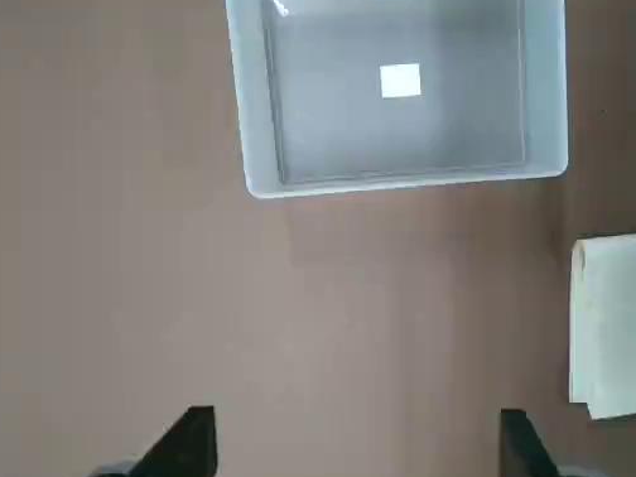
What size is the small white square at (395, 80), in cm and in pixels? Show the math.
Real size: about 4.4 cm
Edges: (381, 82), (419, 79)
Size in pixels = sqrt((419 - 381)^2 + (82 - 79)^2) = 38 px
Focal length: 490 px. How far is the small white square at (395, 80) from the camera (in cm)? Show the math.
Depth = focal length * real size / size in pixels = 490 * 4.4 / 38 = 56.7 cm
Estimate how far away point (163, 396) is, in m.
0.628
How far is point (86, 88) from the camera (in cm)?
57.1
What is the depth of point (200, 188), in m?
0.589
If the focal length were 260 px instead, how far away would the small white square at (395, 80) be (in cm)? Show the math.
Depth = focal length * real size / size in pixels = 260 * 4.4 / 38 = 30.1 cm
